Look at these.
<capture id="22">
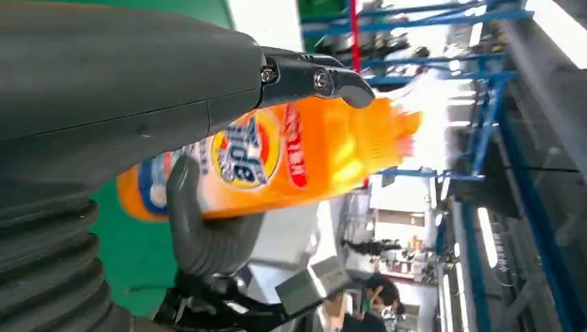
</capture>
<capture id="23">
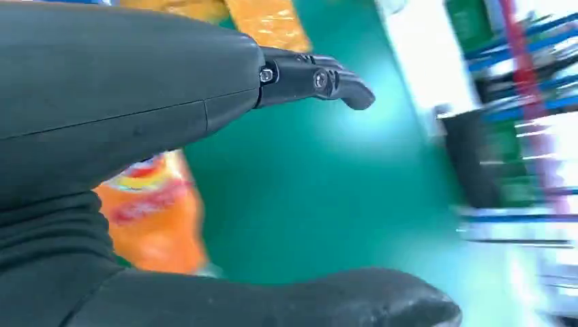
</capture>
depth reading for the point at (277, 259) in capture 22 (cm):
147.4
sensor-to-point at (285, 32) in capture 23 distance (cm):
41.8
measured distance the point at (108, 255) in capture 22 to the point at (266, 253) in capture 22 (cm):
109.5
